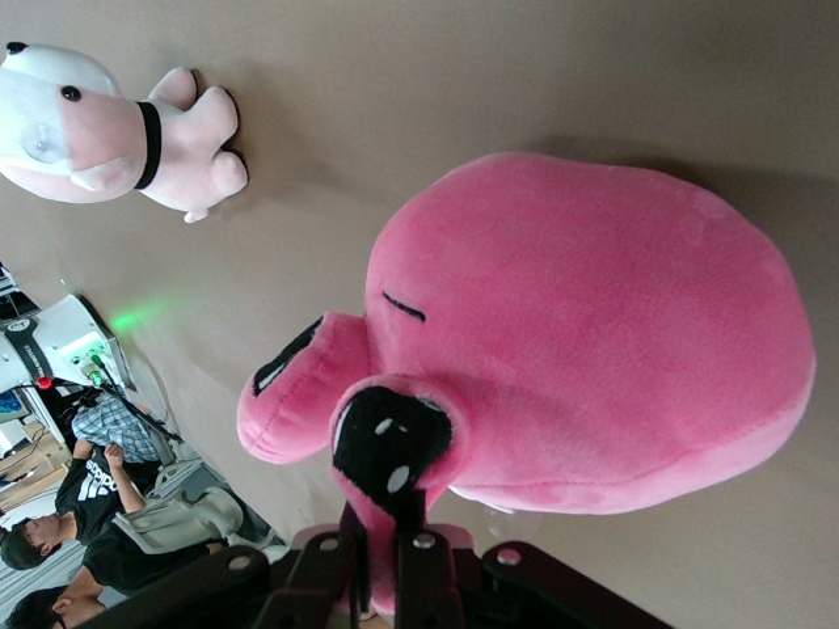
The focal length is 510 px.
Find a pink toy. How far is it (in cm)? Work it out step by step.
Position in the image: (590, 341)
Edge pixels: (257, 457), (776, 250)
Apparent size = √((776 - 257)² + (457 - 250)²) = 559 px
Physical size ≈ 19.9 cm
Depth = focal length · physical size / apparent size = 510 · 19.9 / 559 = 18.2 cm
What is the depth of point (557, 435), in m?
0.168
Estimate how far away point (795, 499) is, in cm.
28.8
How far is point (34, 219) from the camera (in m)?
1.041
